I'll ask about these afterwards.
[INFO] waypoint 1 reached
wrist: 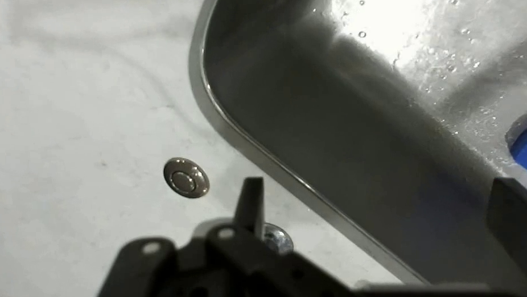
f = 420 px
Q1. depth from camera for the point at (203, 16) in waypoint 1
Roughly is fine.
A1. 31 centimetres

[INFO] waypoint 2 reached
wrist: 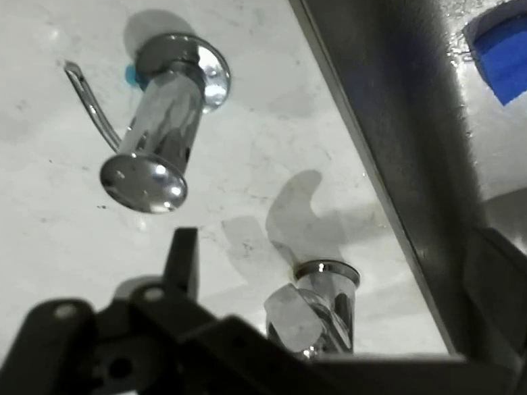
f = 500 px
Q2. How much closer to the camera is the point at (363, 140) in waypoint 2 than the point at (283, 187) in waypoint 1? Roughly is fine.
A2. 8 centimetres

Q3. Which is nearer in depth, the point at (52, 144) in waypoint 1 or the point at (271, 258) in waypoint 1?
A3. the point at (271, 258) in waypoint 1

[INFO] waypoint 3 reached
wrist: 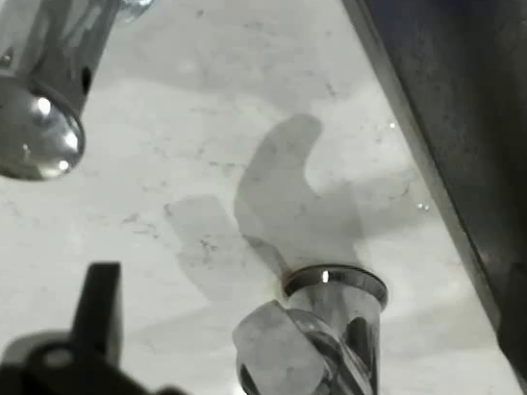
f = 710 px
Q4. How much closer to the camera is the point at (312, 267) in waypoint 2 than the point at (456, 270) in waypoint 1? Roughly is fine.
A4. 7 centimetres

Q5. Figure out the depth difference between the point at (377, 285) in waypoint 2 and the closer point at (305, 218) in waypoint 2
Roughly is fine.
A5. 5 centimetres

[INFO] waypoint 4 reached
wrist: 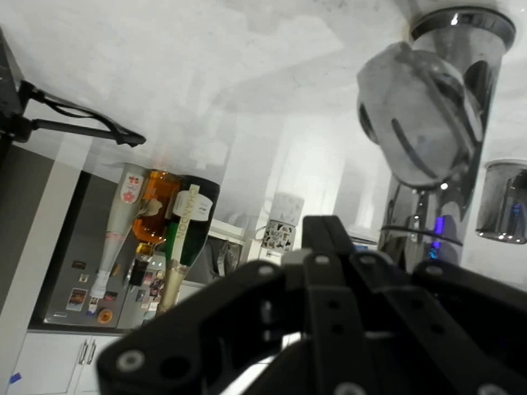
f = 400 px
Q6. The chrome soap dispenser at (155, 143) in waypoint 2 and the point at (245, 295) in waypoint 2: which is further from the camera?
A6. the point at (245, 295) in waypoint 2

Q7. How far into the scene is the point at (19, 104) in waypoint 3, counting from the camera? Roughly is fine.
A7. 16 centimetres

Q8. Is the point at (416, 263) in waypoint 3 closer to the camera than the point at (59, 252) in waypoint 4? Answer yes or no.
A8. yes

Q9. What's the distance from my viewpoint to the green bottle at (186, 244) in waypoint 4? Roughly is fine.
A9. 85 centimetres

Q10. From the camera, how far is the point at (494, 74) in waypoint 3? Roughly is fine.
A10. 52 centimetres

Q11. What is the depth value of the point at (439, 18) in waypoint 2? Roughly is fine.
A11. 48 centimetres

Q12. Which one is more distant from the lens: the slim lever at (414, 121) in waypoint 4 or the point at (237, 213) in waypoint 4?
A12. the point at (237, 213) in waypoint 4

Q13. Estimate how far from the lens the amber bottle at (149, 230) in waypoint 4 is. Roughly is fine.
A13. 89 centimetres

